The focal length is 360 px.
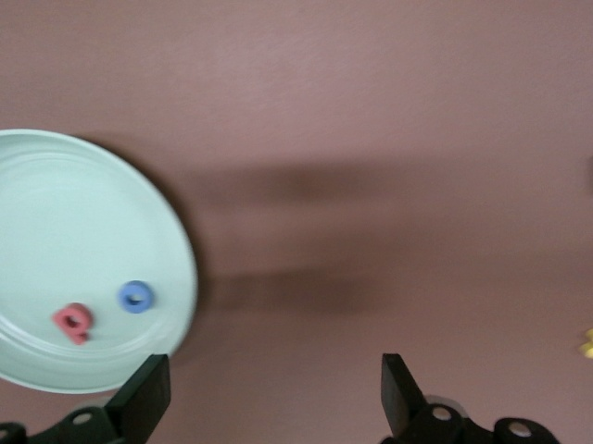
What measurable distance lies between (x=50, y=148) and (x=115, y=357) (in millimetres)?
163

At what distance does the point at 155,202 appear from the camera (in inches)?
9.54

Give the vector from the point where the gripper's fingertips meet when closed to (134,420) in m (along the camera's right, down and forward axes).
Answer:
(-0.044, 0.002, -0.046)

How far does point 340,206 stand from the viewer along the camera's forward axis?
0.27m

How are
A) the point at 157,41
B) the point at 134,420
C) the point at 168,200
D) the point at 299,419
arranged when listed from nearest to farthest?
the point at 134,420, the point at 157,41, the point at 168,200, the point at 299,419

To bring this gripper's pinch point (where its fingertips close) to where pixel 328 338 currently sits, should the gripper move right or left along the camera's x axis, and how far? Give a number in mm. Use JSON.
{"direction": "right", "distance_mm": 34}

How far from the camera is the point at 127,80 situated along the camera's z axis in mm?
239

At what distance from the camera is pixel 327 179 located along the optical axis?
259mm

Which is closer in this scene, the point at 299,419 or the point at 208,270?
the point at 208,270

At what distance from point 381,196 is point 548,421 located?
26.4 cm

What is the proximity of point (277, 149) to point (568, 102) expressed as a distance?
0.20 meters

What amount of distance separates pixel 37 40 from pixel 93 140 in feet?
0.22

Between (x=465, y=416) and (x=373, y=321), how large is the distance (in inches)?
7.42

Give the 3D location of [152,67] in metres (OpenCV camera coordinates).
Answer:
(-0.098, -0.106, 0.237)

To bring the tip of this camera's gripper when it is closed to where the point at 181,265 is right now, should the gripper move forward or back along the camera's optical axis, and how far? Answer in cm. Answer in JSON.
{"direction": "forward", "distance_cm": 9.2}

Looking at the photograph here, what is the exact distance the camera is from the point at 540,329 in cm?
29.6

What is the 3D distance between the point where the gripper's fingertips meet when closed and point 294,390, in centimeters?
16.4

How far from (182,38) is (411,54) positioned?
0.495ft

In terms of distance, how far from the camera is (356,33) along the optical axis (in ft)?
0.76

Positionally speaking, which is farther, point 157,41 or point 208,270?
point 208,270

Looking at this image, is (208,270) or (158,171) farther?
(208,270)

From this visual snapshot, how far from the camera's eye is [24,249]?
26.6 cm

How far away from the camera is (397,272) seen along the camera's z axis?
0.918 ft

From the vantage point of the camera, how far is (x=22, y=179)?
25.1cm

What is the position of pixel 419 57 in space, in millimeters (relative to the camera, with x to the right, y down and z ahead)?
(80, -112, 238)

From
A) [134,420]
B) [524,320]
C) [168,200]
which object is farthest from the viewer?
[524,320]

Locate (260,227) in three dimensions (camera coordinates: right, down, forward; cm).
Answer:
(-2.9, 0.1, 26.8)
